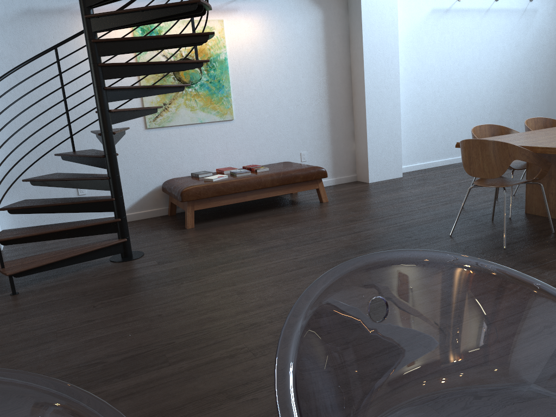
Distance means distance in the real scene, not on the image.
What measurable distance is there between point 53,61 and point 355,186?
13.1 ft

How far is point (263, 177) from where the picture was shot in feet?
17.8

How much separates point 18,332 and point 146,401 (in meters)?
1.32

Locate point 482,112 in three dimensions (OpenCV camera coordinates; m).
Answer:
(3.39, -1.59, 7.98)

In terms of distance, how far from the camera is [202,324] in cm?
286

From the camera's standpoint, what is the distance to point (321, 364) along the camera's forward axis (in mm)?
631

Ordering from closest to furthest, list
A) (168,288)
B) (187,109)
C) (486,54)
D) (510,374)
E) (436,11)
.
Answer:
(510,374)
(168,288)
(187,109)
(436,11)
(486,54)

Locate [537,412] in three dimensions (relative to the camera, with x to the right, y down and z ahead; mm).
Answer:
(372, 292, 689)

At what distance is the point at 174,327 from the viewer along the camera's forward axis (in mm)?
2863

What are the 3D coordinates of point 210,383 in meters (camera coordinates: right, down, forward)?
(-0.31, 0.82, 2.25)

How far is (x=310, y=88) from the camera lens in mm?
6515

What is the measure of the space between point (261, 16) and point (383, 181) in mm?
2770

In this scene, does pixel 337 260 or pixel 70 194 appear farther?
pixel 70 194

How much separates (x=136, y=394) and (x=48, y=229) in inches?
91.5

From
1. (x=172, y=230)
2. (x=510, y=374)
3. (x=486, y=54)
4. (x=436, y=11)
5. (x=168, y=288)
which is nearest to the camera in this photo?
(x=510, y=374)

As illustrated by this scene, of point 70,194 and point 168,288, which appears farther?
point 70,194

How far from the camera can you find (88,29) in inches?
152

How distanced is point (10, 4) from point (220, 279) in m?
3.69

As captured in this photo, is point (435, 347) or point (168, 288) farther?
point (168, 288)

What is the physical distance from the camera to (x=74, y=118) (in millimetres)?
5309

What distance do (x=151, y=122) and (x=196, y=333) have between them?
3.52 metres

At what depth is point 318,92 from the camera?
21.6ft

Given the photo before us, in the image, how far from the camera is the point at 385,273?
2.44 ft
